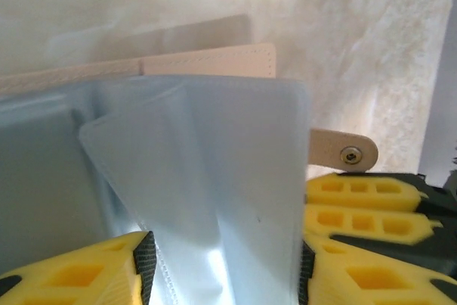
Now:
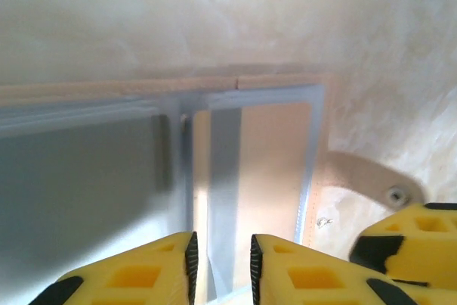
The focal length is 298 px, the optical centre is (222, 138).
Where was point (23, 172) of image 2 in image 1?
out of view
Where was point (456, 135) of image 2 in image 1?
[366, 90]
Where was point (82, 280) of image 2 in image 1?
on the gripper
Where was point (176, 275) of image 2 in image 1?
on the gripper
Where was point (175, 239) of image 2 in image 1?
on the gripper
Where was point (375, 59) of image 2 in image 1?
[262, 10]
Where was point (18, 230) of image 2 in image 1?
out of view
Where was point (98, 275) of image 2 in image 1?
on the gripper
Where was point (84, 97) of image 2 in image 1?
out of view
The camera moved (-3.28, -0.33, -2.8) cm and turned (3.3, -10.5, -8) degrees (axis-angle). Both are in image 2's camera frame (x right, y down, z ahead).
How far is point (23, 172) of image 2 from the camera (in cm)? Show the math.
Same point in image 1: out of view, so can't triangulate
Depth: about 8.7 cm
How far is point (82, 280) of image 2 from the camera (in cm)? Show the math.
Same point in image 1: it moves with the camera, so can't triangulate
Depth: about 6.2 cm
